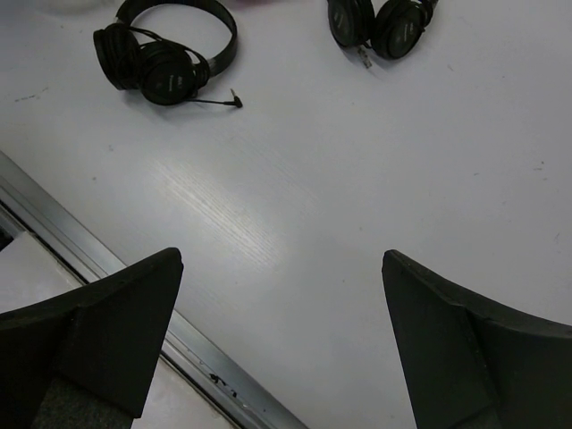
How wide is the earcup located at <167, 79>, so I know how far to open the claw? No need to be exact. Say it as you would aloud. fifty-nine millimetres
